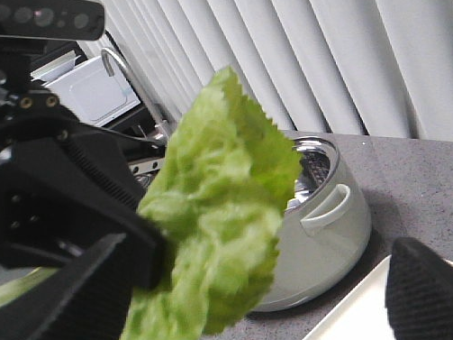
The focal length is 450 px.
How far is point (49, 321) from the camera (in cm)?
7.5
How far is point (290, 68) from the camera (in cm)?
100.2
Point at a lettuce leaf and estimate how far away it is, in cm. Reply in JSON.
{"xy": [220, 193], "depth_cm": 14.9}
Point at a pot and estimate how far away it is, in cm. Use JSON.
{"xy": [326, 231], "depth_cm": 52.3}
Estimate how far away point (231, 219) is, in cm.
14.7
